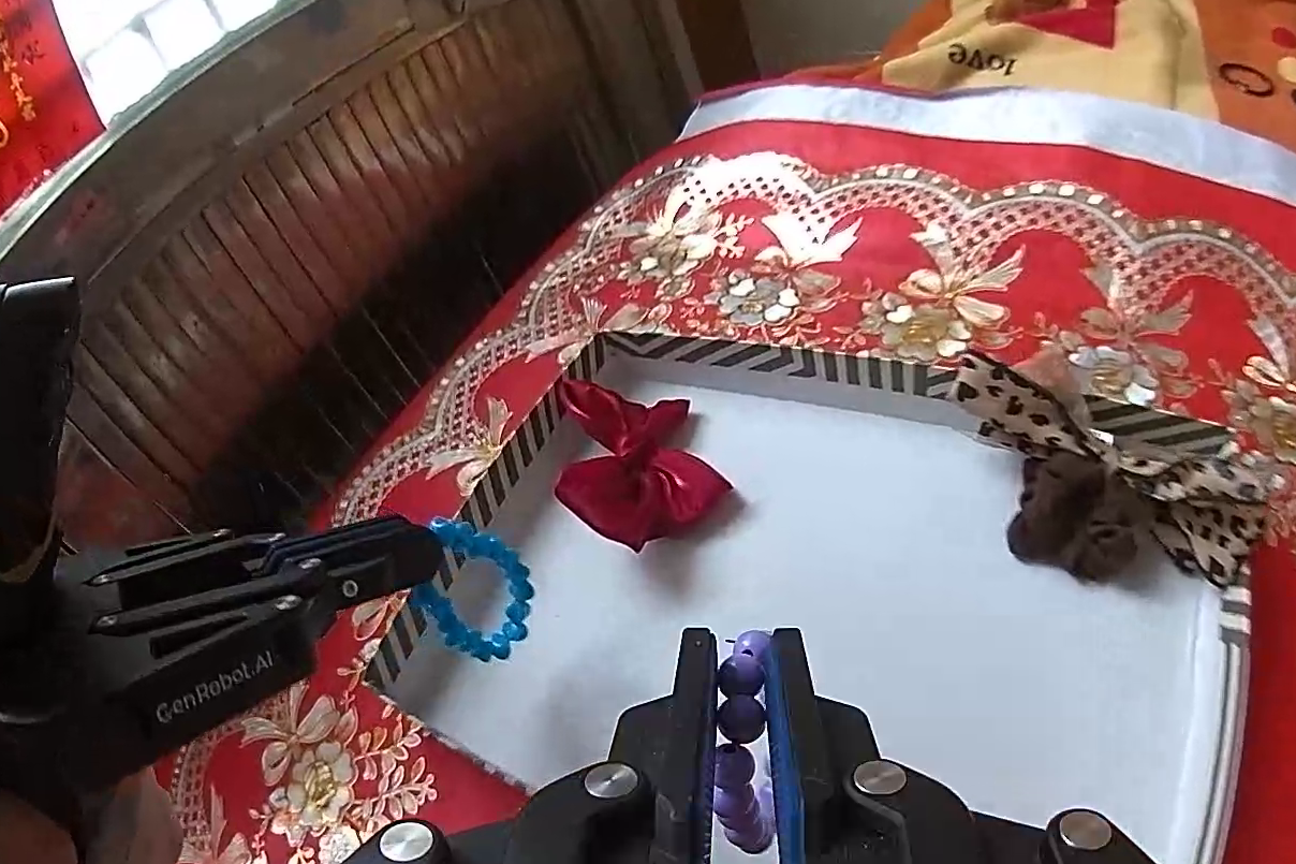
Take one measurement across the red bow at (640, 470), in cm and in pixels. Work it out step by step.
Actual span ≈ 6.9 cm
Edges: (580, 460), (731, 487)
Span in pixels = sqrt((731 - 580)^2 + (487 - 460)^2) = 153 px
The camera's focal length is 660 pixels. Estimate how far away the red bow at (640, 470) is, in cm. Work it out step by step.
Depth = focal length * actual span / span in pixels = 660 * 6.9 / 153 = 29.8 cm
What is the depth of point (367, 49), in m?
0.398
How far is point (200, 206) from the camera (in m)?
0.337
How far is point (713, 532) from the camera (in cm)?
29.9
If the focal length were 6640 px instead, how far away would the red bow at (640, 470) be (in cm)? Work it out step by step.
Depth = focal length * actual span / span in pixels = 6640 * 6.9 / 153 = 299.5 cm
